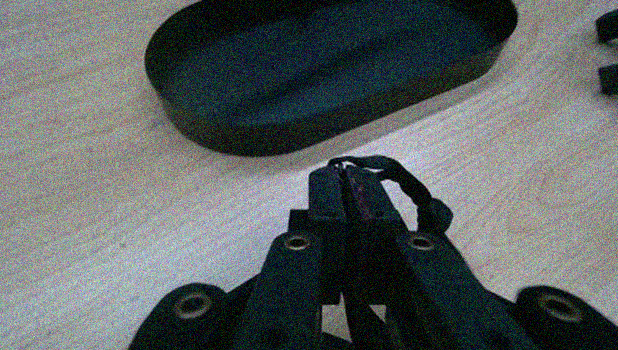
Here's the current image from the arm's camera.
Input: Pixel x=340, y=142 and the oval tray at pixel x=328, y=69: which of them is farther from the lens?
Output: The oval tray at pixel x=328, y=69, by depth.
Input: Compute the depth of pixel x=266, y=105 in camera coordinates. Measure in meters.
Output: Looks like 0.225 meters.
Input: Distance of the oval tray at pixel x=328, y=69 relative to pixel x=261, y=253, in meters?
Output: Looks like 0.153 meters.
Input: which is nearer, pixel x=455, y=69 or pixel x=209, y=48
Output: Looks like pixel x=455, y=69.
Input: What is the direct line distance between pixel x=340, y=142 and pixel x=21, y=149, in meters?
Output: They're about 0.207 meters apart.
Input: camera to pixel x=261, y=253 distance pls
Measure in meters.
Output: Depth: 0.169 meters.
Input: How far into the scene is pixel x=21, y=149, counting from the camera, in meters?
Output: About 0.203 meters.
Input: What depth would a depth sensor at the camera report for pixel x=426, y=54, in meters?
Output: I'd say 0.264 meters.
